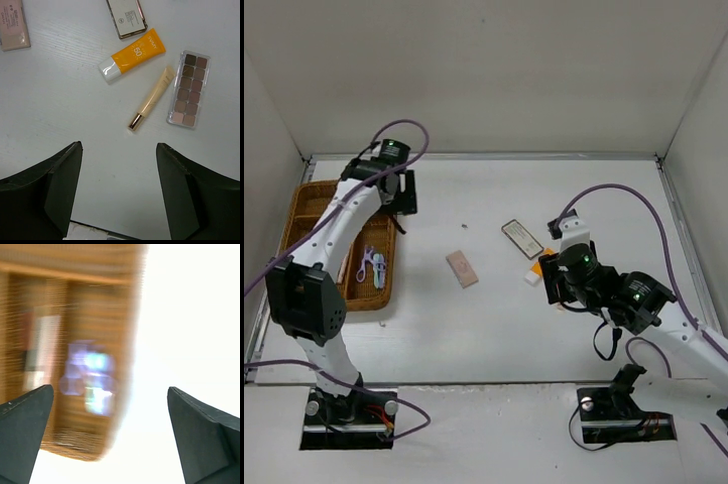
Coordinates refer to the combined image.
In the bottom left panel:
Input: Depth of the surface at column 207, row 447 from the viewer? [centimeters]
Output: Approximately 8.3 cm.
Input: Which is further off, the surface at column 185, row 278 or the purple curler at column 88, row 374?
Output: The purple curler at column 88, row 374.
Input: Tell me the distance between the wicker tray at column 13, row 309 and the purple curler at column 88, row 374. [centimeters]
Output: Approximately 15.4 cm.
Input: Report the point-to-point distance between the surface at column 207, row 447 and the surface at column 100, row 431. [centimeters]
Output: Approximately 27.9 cm.
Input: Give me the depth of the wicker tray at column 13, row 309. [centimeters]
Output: Approximately 29.8 cm.
